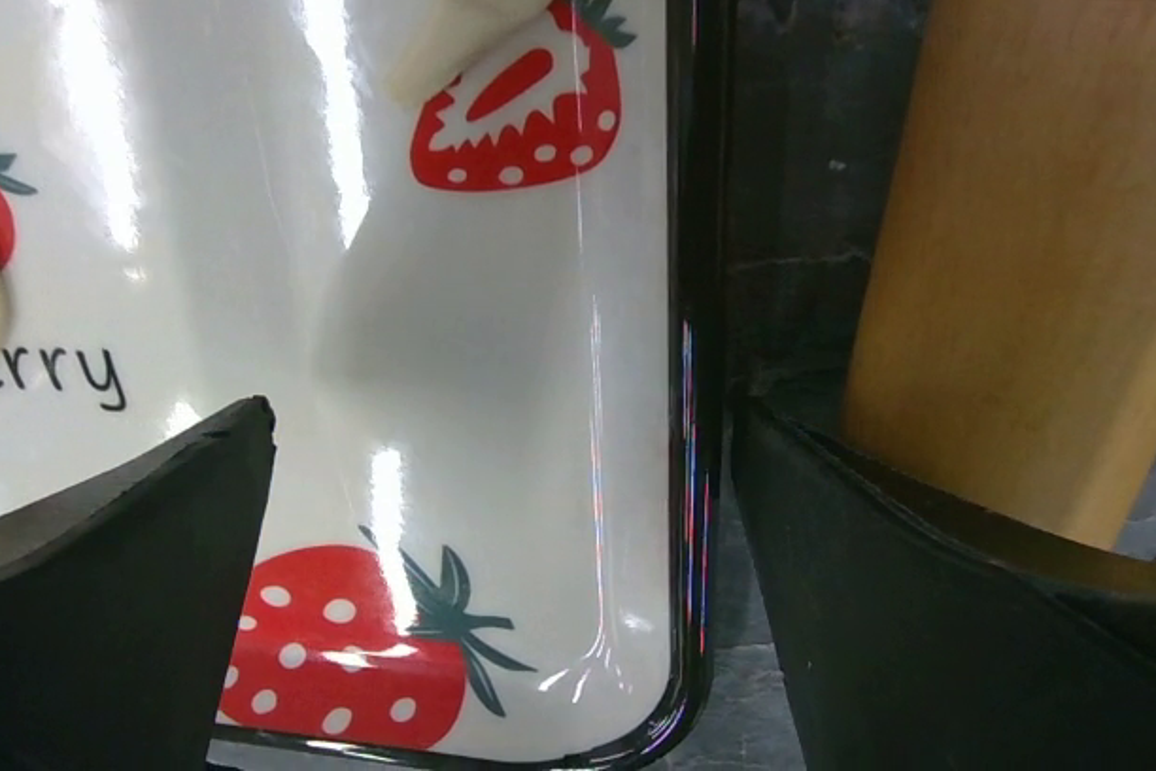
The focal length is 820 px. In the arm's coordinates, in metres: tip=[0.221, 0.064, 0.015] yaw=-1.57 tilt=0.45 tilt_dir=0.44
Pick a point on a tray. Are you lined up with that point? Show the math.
Tray: pixel (431, 271)
Where the gripper would land: (513, 381)
Error right in the image ≈ -0.016 m
Error up in the image ≈ 0.023 m
Image right, in the arm's axes = (cos(yaw), sin(yaw)) = (cos(-1.57), sin(-1.57)) = (0.001, -1.000)
Image up, in the arm's axes = (-sin(yaw), cos(yaw)) = (1.000, 0.001)
Move = error right × image right + error up × image up = -0.016 × (0.001, -1.000) + 0.023 × (1.000, 0.001) = (0.023, 0.016) m
Target = tip + move = (0.221, 0.064) + (0.023, 0.016) = (0.244, 0.080) m
Length of the move = √(0.023² + 0.016²) = 0.028 m
Lined up (within 0.02 m)? 0.028 ≥ 0.02, so no
